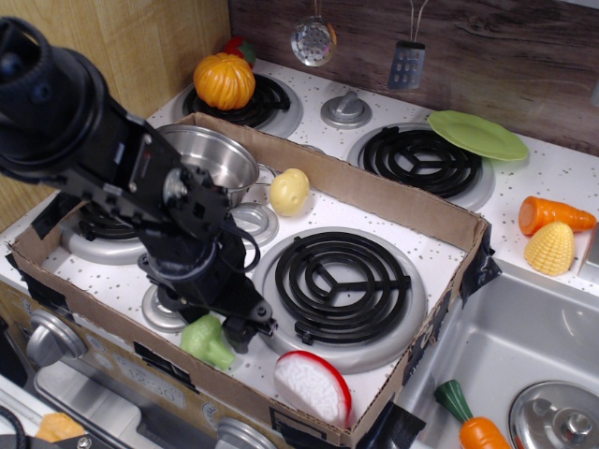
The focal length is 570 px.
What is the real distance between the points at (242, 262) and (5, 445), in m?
0.166
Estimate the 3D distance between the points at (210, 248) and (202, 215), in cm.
3.3
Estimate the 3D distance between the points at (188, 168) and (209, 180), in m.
0.014
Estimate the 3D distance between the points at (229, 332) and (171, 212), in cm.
12.9
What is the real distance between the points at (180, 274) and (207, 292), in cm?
3.1
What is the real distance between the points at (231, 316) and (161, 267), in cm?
6.9
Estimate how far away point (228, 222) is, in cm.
33.8
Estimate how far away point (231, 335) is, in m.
0.372
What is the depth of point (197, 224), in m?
0.291
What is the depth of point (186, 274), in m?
0.318
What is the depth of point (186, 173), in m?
0.271
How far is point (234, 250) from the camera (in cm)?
35.8
